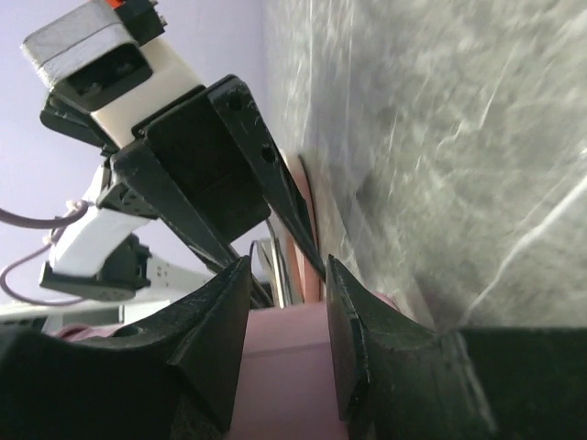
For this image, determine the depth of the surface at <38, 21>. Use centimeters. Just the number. 65.9
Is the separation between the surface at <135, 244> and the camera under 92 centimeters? yes
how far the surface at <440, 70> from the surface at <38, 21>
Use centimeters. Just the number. 82.5
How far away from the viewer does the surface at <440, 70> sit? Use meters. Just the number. 0.107
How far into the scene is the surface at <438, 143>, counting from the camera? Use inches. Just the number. 4.4
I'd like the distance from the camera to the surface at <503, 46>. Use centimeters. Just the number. 8.1
